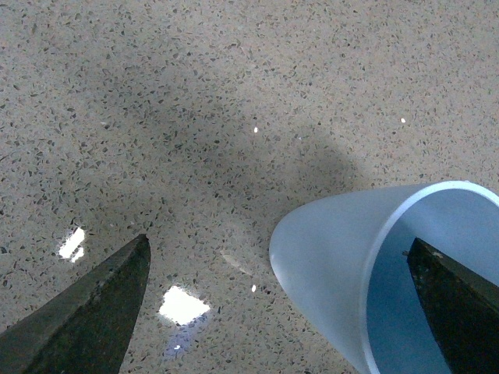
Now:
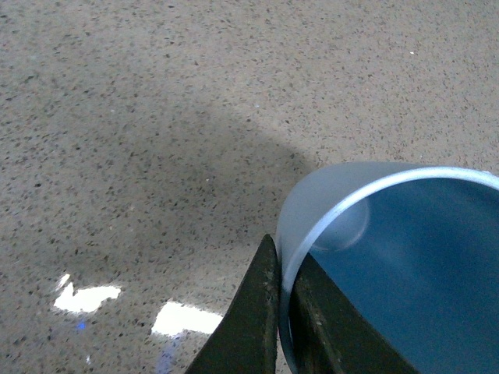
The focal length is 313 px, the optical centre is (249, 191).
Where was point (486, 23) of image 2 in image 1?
out of view
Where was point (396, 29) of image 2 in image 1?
out of view
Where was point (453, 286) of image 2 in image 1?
out of view
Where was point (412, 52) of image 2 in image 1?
out of view
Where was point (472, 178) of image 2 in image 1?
moved
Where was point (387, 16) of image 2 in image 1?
out of view
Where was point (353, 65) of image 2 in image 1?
[494, 106]
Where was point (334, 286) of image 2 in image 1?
on the gripper
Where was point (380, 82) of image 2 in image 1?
out of view
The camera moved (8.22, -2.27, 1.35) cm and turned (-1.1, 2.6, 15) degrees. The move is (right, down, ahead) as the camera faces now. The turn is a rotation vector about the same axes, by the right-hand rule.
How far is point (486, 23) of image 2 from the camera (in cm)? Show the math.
Match in image 1: out of view, so can't triangulate
Depth ≈ 31.6 cm
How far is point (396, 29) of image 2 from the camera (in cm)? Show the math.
Match in image 1: out of view, so can't triangulate
Depth ≈ 27.2 cm
